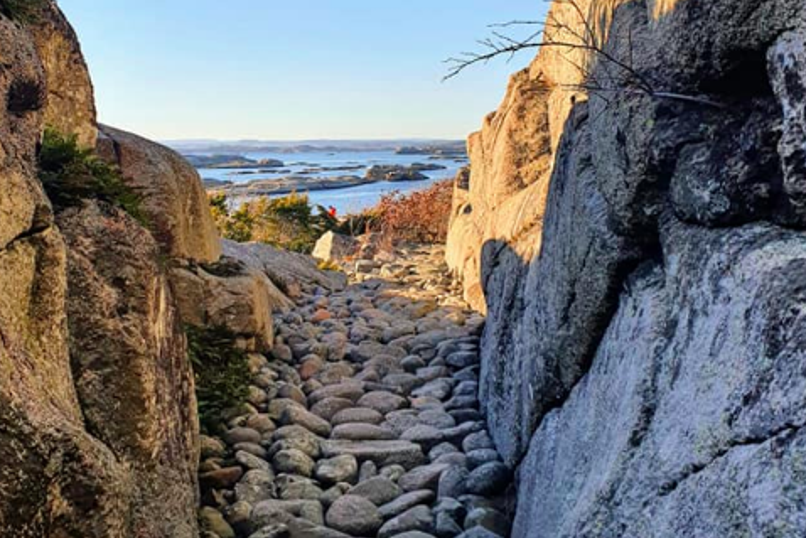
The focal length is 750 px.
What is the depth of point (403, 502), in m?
5.098
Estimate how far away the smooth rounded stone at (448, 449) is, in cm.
595.7
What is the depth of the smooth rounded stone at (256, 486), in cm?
528.9
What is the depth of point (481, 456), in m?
5.660
